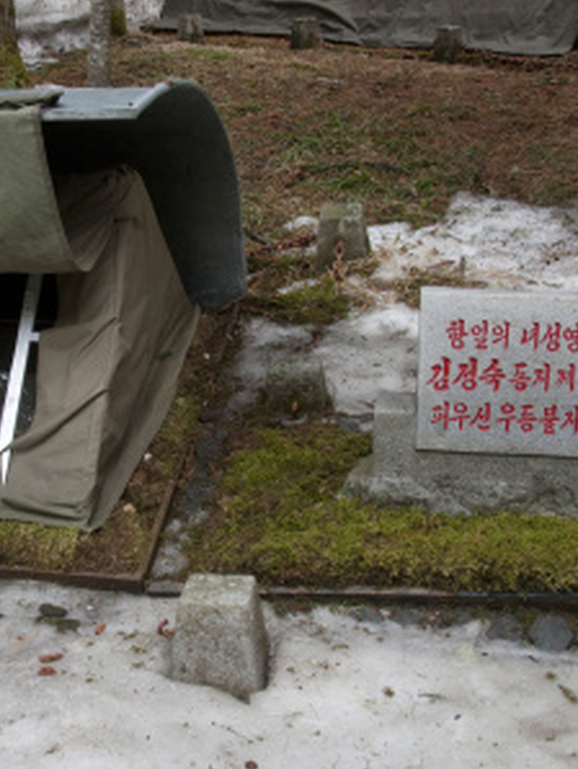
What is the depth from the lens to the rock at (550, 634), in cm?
412.5
